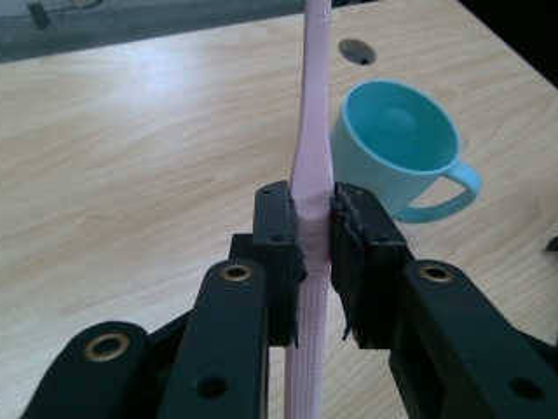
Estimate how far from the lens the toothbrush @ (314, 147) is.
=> 96 millimetres
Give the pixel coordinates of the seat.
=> Not in the image
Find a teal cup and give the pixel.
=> (396, 147)
